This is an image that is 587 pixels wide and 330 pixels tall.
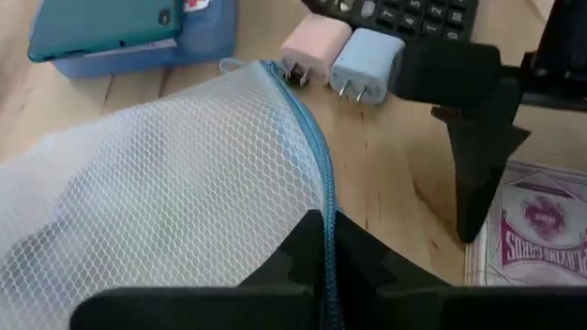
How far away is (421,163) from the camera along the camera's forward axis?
20.3cm

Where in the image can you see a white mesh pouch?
(154,186)

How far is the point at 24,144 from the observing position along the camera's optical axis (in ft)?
0.783

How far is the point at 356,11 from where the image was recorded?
245mm

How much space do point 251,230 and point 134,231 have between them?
0.242 feet

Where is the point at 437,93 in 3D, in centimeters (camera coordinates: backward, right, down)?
(-13.5, 6.5, -3.2)

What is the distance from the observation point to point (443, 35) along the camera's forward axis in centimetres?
23.5

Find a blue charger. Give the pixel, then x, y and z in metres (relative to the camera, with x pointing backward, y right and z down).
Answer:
(368,63), at (-0.216, 0.053, -0.072)

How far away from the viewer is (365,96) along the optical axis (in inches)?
8.93

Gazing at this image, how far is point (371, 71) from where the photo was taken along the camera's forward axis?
0.213m

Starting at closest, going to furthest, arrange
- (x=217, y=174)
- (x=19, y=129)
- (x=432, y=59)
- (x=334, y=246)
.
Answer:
1. (x=334, y=246)
2. (x=432, y=59)
3. (x=217, y=174)
4. (x=19, y=129)

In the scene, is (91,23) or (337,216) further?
(91,23)

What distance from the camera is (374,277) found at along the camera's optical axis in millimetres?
60

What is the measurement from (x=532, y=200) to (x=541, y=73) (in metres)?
0.081

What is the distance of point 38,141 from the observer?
232 millimetres

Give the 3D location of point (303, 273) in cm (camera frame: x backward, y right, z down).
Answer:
(-6.1, 0.2, 2.2)

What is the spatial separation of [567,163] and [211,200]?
0.227m

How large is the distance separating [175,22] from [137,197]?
13.0 centimetres

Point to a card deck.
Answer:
(536, 232)

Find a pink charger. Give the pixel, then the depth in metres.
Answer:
(314,44), 0.232 metres

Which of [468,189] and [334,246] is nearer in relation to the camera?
[334,246]
